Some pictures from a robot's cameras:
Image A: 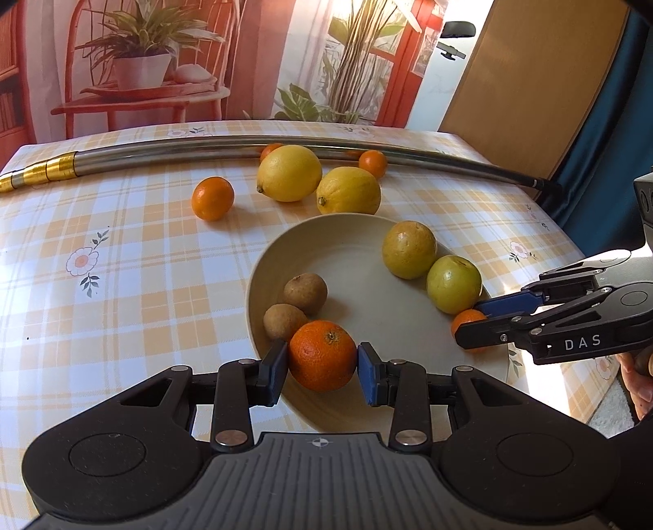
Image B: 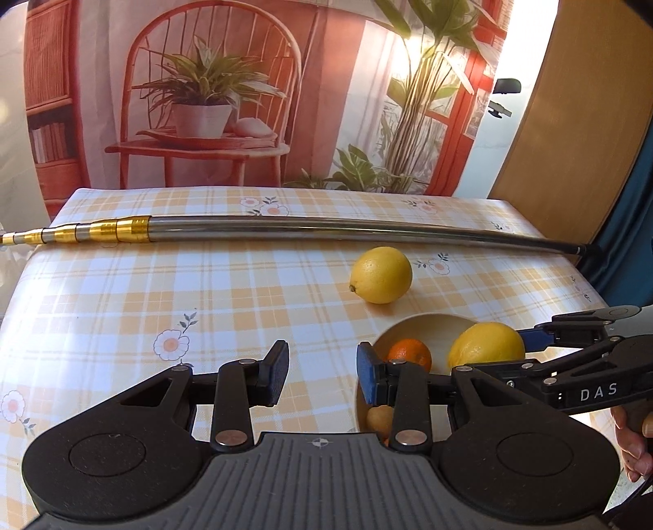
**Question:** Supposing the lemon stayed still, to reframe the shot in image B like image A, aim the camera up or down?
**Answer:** down

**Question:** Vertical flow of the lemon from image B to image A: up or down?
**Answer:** up

